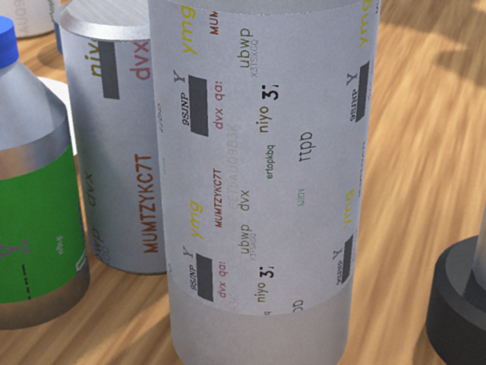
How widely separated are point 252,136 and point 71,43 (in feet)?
0.35

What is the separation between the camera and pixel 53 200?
0.29m

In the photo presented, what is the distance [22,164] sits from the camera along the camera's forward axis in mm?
273

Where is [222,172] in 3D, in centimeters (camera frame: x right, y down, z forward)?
(-0.6, -0.3, 22.9)

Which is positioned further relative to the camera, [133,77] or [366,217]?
[366,217]

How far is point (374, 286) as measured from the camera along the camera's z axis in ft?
1.09

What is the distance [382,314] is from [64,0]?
0.53 m

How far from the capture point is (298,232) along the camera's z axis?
24.0 centimetres

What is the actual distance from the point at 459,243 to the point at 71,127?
25.2cm

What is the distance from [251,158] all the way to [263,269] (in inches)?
1.72

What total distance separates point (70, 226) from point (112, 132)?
1.74 inches

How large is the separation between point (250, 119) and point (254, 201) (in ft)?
0.10

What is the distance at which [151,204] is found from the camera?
0.32 metres

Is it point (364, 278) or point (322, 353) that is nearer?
point (322, 353)

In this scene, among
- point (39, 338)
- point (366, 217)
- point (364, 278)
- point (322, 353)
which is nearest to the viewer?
point (322, 353)

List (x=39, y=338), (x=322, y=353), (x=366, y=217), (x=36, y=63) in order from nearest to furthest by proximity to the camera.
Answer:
1. (x=322, y=353)
2. (x=39, y=338)
3. (x=366, y=217)
4. (x=36, y=63)

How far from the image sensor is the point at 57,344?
0.30 metres

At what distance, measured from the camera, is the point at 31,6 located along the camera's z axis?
0.61 metres

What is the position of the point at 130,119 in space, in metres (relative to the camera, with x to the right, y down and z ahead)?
(-0.046, -0.026, 0.294)

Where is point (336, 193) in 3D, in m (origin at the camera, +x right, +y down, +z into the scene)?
(0.032, 0.004, 0.241)

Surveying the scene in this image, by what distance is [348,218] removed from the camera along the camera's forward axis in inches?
9.97

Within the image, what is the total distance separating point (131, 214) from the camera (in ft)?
1.04
